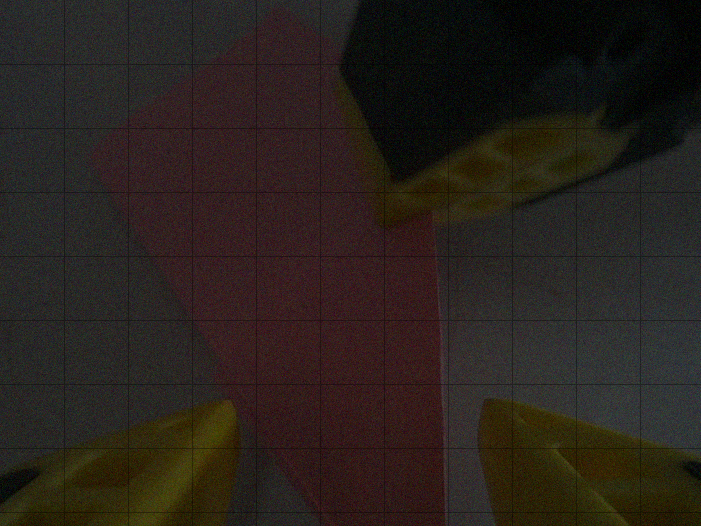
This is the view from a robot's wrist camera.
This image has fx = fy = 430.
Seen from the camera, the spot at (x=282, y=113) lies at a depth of 182 mm.
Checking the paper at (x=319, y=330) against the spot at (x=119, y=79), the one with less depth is the paper at (x=319, y=330).
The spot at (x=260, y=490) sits 129 mm from the camera.
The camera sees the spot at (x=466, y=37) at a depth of 68 mm.
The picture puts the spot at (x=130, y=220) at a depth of 162 mm.
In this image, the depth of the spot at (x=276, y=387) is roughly 139 mm.
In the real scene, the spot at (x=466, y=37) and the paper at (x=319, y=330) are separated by 102 mm, point to point.
